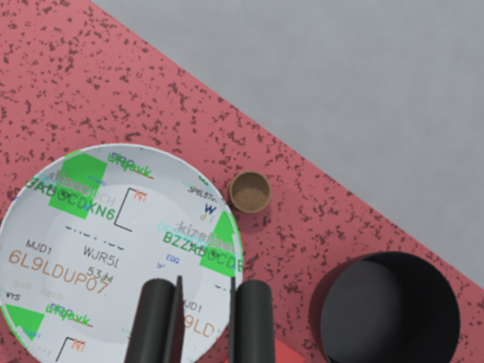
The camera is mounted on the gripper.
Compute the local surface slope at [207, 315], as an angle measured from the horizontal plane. Approx. 32°.
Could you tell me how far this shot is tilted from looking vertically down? Approx. 11°.
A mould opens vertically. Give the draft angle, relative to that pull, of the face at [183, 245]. Approx. 90°.
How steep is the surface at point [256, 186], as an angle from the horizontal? Approx. 0°.
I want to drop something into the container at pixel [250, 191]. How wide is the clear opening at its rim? Approx. 3.4 cm.
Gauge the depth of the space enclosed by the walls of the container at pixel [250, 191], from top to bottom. Approx. 1.2 cm.
